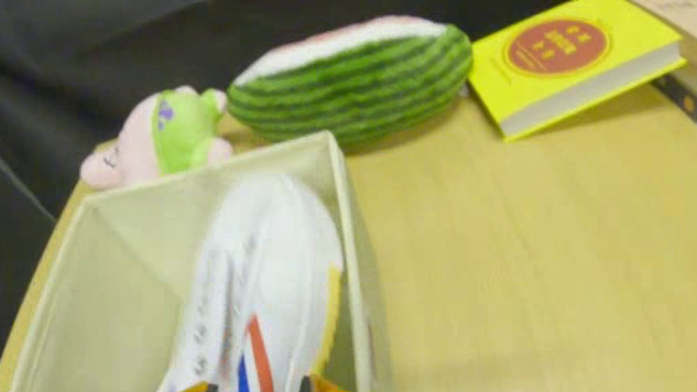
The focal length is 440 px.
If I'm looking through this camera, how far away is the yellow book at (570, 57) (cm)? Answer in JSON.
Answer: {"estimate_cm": 44.8}
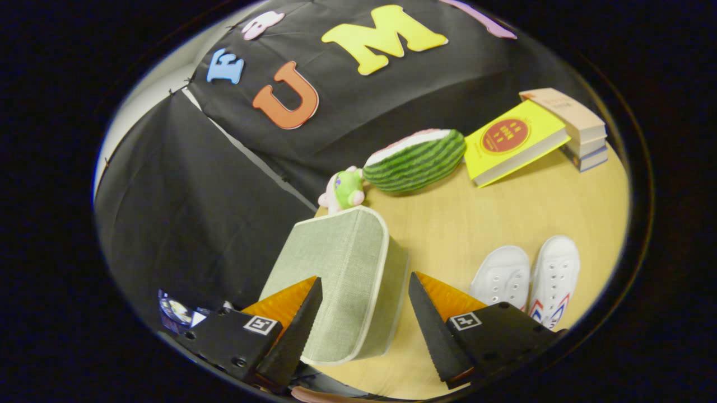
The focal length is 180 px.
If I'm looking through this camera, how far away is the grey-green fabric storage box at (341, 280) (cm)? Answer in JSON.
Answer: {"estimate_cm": 19.8}
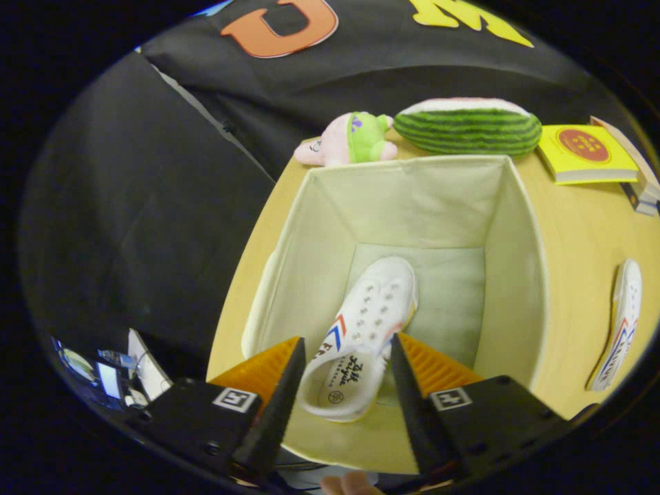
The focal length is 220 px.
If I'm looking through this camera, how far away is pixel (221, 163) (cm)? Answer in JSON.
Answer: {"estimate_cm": 72.5}
